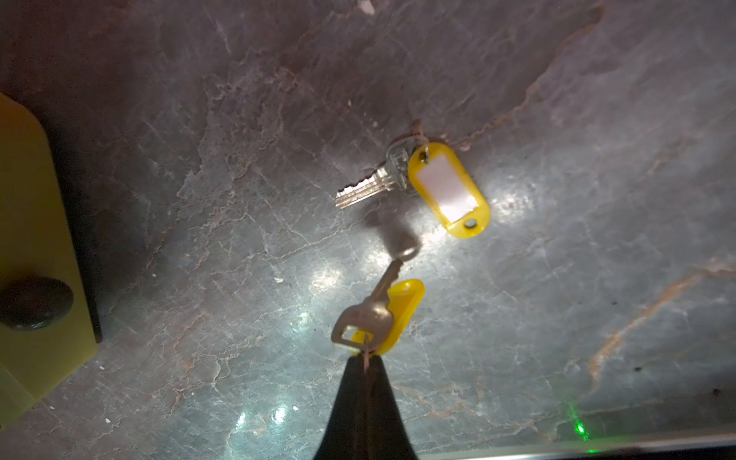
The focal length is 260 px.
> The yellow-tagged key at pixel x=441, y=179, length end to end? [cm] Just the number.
4.9
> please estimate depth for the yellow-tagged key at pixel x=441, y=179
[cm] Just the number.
11.6
